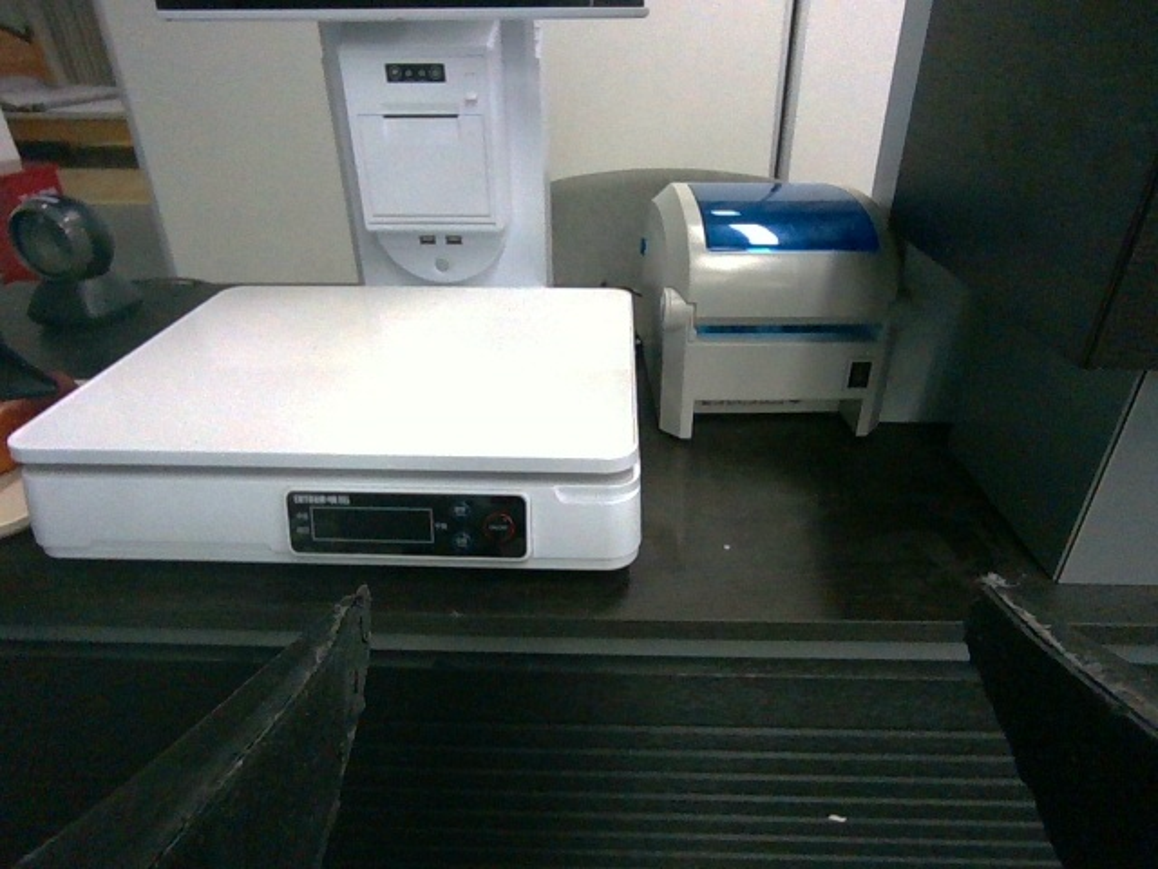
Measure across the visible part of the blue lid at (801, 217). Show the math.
True span ≈ 12.0 cm
Edges: (702, 217), (869, 217)
Span in the image = 869 − 702 = 167 px
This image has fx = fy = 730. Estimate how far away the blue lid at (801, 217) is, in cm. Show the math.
Depth = focal length × true span ÷ span in the image = 730 × 12.0 ÷ 167 = 52.5 cm
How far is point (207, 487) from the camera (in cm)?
39.4
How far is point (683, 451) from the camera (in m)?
0.56
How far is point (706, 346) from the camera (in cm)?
53.2
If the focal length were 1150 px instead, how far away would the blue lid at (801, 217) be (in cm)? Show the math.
Depth = focal length × true span ÷ span in the image = 1150 × 12.0 ÷ 167 = 82.6 cm
